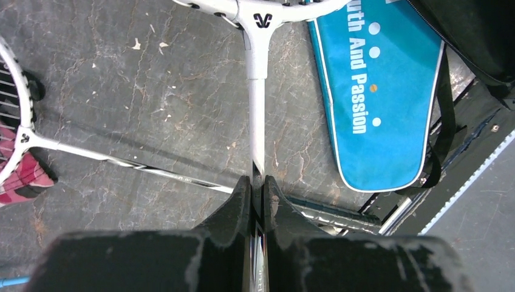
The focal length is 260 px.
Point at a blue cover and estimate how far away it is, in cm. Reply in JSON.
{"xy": [378, 47], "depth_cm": 28.2}
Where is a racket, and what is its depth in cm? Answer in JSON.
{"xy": [10, 112], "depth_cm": 24.3}
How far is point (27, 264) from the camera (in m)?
0.304
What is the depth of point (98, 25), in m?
0.246
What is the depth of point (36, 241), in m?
0.298
